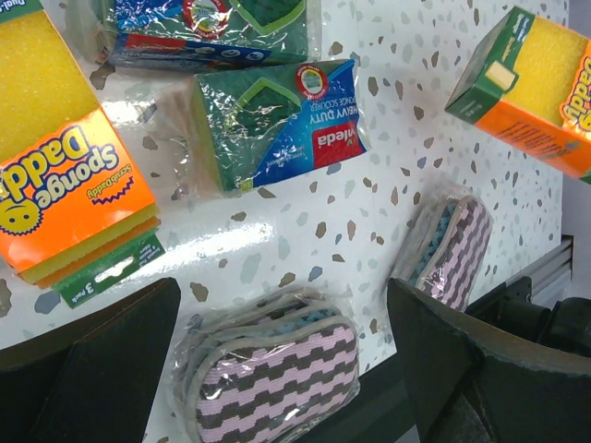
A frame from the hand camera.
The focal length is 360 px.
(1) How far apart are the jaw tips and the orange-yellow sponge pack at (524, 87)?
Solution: My estimate: 0.242 metres.
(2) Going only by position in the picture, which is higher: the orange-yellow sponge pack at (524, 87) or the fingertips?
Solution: The orange-yellow sponge pack at (524, 87) is higher in the picture.
